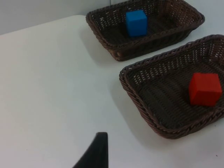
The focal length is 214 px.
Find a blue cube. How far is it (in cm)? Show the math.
Pixel: (135, 22)
Edge pixels: (126, 25), (147, 22)
Span in pixels = sqrt((147 - 126)^2 + (25 - 22)^2) = 21 px
Real span: about 5.9 cm
Distance = focal length * real span / span in pixels = 214 * 5.9 / 21 = 60.1 cm
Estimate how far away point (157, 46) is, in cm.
58.0
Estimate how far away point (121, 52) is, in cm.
53.9
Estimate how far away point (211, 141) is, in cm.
41.9
